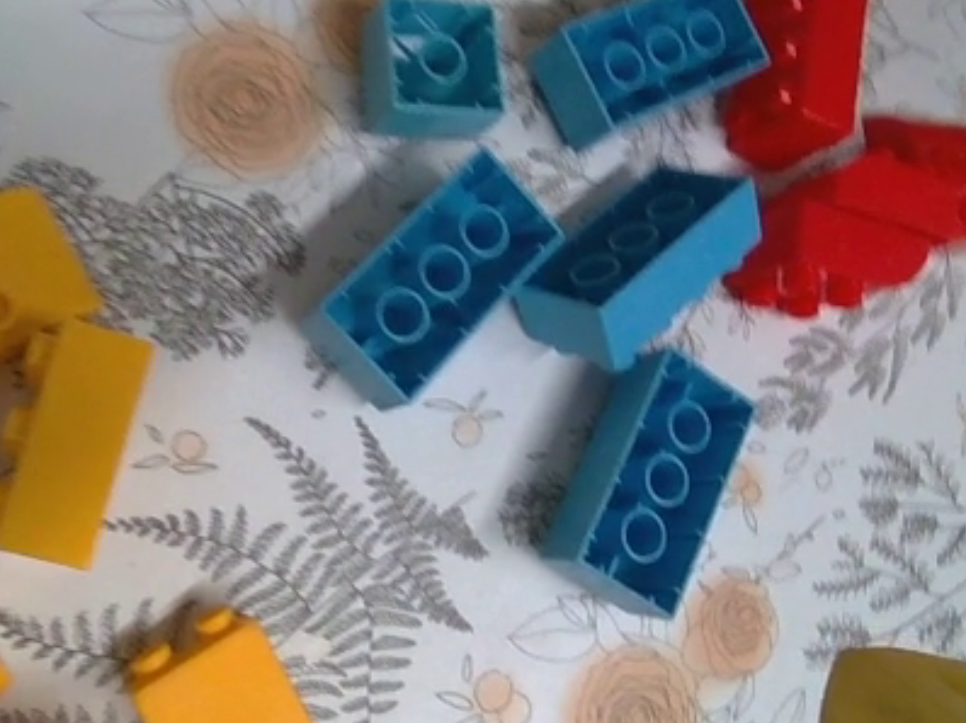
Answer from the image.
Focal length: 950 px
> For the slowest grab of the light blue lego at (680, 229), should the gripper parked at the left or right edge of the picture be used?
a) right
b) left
b
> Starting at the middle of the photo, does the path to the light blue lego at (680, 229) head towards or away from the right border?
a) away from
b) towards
b
